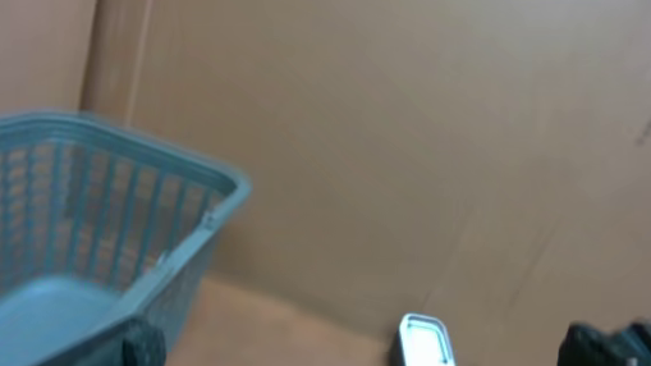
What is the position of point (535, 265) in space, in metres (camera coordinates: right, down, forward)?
(0.368, 0.145, 0.698)

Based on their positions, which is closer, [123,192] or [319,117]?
[123,192]

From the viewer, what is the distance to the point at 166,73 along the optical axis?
0.733 m

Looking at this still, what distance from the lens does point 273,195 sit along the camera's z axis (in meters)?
0.757

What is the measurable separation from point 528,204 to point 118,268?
0.658 meters

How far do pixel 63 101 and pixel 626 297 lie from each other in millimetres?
1018

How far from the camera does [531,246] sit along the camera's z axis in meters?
0.690

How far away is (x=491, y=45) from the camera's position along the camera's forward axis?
0.618 m

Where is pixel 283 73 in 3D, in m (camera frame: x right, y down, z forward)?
(-0.068, -0.179, 0.693)

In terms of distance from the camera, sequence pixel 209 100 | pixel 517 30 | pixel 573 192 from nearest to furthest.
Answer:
pixel 517 30, pixel 573 192, pixel 209 100

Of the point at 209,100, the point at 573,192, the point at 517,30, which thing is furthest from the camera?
the point at 209,100

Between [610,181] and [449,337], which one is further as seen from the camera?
[449,337]

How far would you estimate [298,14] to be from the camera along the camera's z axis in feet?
2.174

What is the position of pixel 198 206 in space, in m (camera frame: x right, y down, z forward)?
(-0.174, 0.033, 0.591)

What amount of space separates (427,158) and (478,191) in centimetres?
10.4

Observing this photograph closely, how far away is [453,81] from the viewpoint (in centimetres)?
64.3

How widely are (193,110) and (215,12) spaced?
0.548 feet

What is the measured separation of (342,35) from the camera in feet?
2.157

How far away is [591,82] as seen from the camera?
604mm

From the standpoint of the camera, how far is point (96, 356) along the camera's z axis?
0.078 metres

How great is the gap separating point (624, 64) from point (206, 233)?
0.633 meters

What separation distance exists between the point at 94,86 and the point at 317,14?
420 millimetres

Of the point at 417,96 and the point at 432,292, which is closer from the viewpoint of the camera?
the point at 417,96
